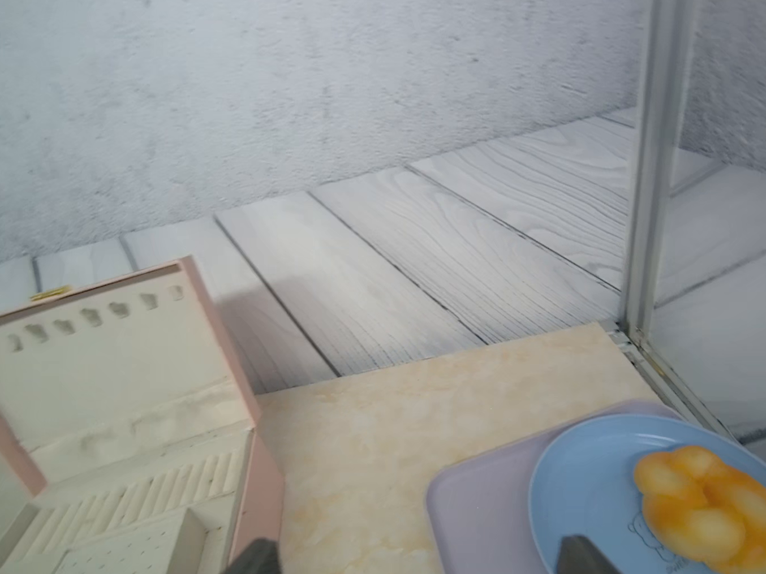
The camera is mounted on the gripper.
Is the box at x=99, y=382 found on the right side of the jaws from the camera's view?
Answer:
No
Find the distance between the box and the camera. Reply in plain English.
Answer:
In this image, the depth of the box is roughly 365 millimeters.
